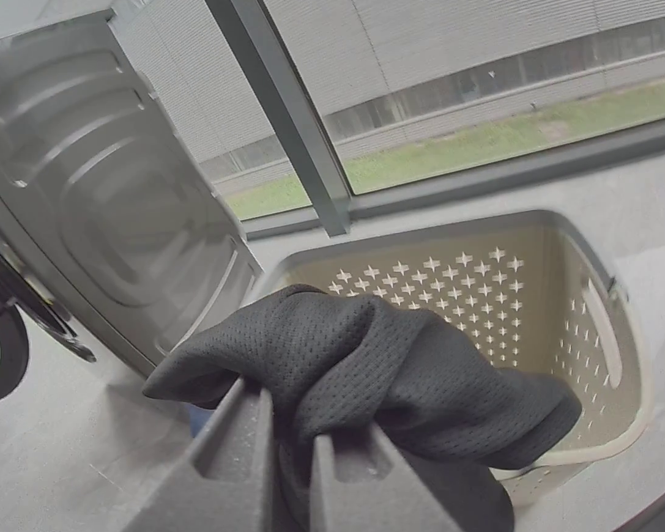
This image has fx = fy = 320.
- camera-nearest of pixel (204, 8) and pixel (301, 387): pixel (301, 387)
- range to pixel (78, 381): 94.4 centimetres
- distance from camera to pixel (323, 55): 75.0 centimetres
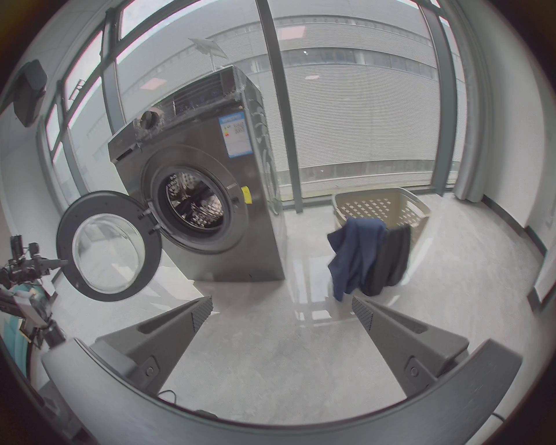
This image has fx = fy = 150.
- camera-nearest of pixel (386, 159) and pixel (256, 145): pixel (256, 145)
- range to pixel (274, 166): 67.6 centimetres
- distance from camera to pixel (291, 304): 61.3 centimetres
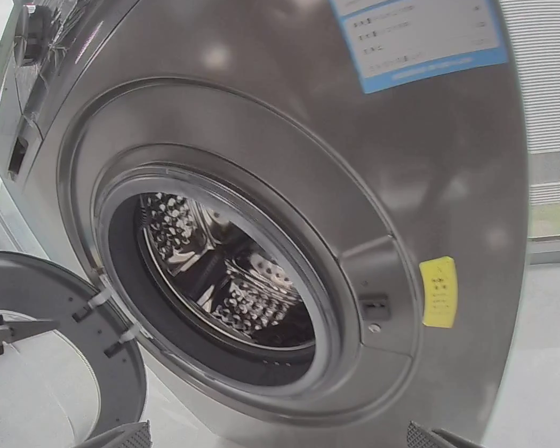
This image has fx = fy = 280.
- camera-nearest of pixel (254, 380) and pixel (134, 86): pixel (134, 86)
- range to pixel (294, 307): 52.2 centimetres
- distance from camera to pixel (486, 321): 14.8 centimetres
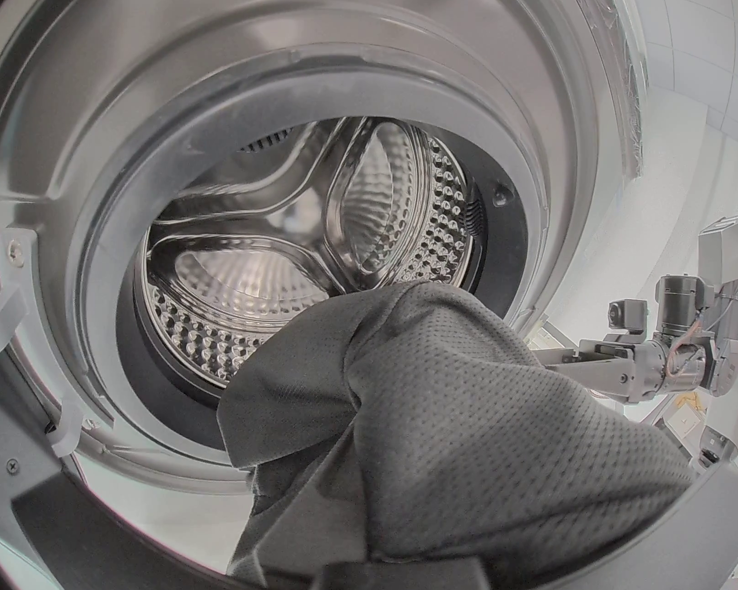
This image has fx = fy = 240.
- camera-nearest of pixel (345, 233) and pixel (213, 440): pixel (213, 440)
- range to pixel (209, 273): 35.3 centimetres
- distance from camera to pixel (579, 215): 16.7 centimetres
